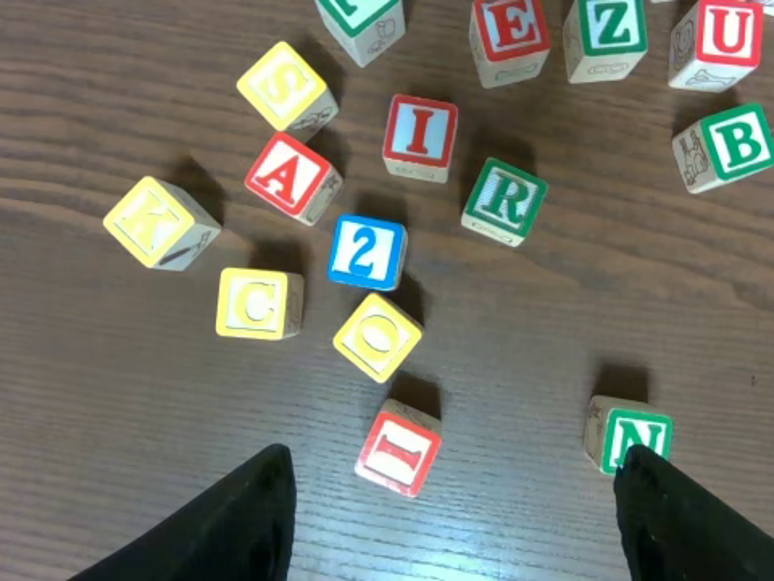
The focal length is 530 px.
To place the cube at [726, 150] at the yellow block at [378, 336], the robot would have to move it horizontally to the left in the image.
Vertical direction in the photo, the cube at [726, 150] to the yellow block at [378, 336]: down.
